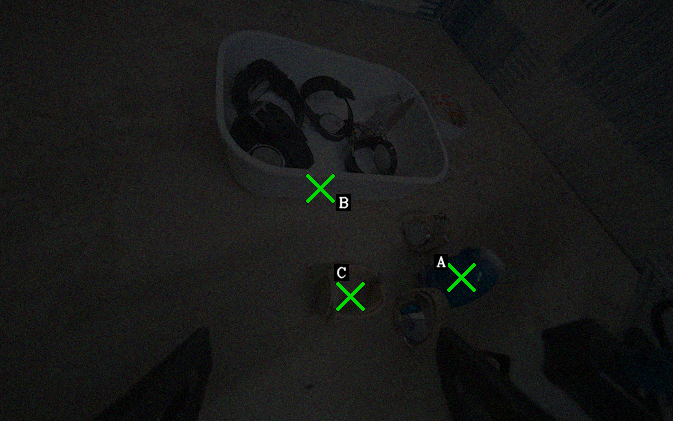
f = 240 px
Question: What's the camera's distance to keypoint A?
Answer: Around 209 millimeters.

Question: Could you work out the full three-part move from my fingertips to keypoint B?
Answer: Left 4 millimeters, then up 4 millimeters, then forward 132 millimeters.

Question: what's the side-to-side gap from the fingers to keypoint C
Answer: Right 23 millimeters.

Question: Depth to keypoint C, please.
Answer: Around 222 millimeters.

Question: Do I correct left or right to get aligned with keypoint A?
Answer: Right.

